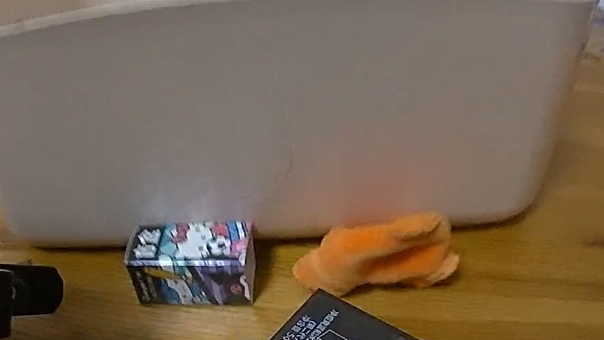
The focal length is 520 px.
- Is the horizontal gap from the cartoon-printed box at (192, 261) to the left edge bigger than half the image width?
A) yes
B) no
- B
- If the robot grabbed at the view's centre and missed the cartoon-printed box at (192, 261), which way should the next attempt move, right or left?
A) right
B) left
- B
